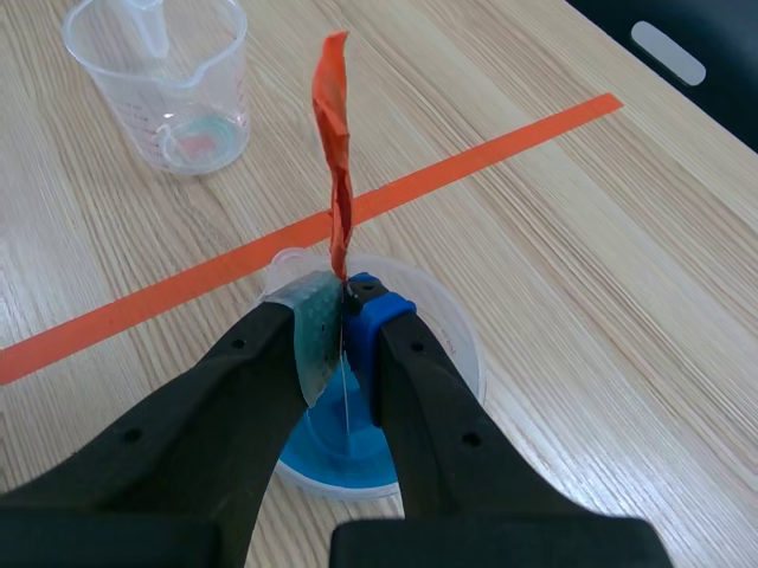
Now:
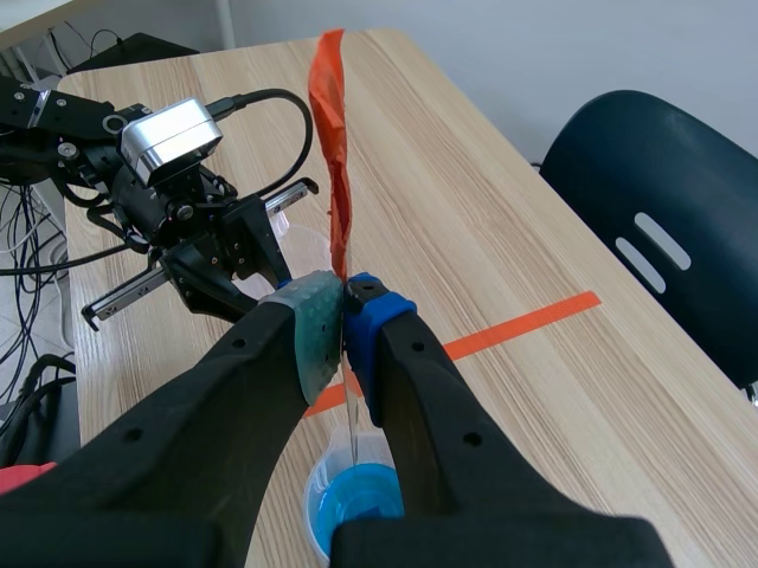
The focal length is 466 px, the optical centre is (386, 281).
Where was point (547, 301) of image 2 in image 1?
[556, 107]
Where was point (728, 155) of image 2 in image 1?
out of view
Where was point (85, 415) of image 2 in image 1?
out of view
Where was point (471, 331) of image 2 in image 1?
[462, 149]
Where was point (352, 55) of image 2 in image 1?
out of view
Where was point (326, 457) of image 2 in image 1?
hidden
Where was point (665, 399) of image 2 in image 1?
[721, 211]
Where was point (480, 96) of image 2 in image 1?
out of view
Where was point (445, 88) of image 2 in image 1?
out of view
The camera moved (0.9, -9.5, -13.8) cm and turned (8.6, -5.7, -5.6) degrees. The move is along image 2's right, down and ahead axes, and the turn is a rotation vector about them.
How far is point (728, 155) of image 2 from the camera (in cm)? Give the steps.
Match in image 1: out of view, so can't triangulate
Depth ≈ 60.9 cm
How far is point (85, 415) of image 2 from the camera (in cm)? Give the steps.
Match in image 1: out of view, so can't triangulate
Depth ≈ 42.0 cm
